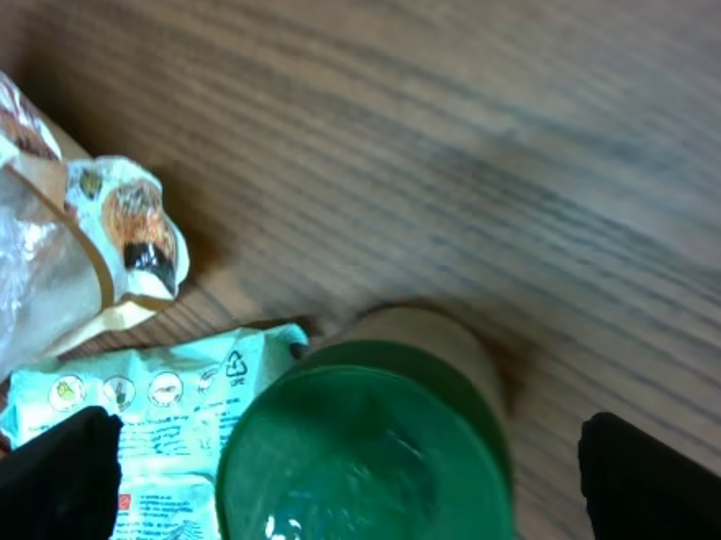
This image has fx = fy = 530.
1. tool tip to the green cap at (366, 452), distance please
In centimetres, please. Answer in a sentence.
The distance separating the green cap at (366, 452) from the fingertips is 1.3 centimetres.
